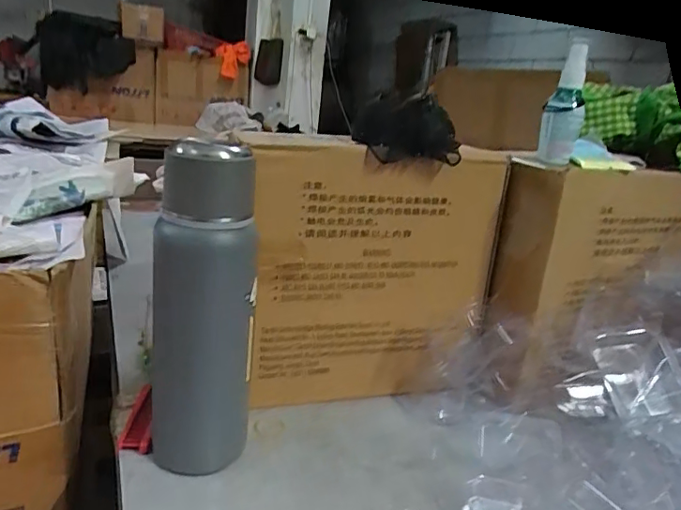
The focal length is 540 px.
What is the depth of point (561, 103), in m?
0.528
